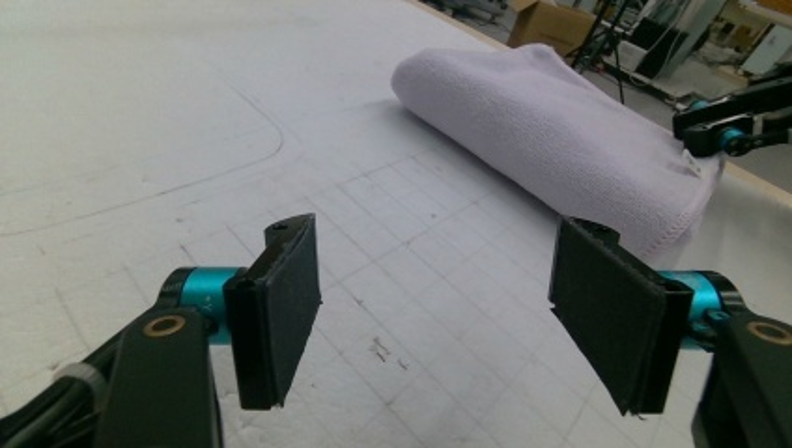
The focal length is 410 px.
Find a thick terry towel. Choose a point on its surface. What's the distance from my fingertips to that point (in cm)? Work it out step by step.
Where the fingertips would meet: at (430, 250), depth ≈ 11.4 cm
Thick terry towel: at (587, 154), depth ≈ 21.4 cm
Forward = object depth - fingertip depth = 21.4 - 11.4 = 10.0 cm
Right of the fingertips ≈ 9.2 cm
Down from the fingertips ≈ -4.5 cm
Total distance = sqrt(forward^2 + right^2 + down^2) = sqrt(10.0^2 + 9.2^2 + (-4.5)^2) = 14.3 cm
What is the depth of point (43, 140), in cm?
17.6
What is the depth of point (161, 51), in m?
0.262
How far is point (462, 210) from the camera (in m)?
0.218
